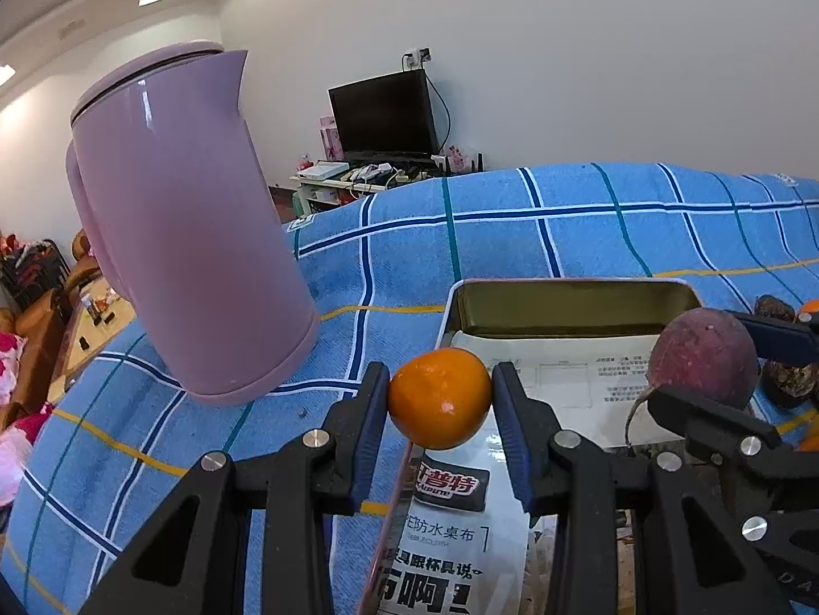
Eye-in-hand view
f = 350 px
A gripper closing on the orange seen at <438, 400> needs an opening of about 0.034 m.
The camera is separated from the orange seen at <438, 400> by 0.102 m.
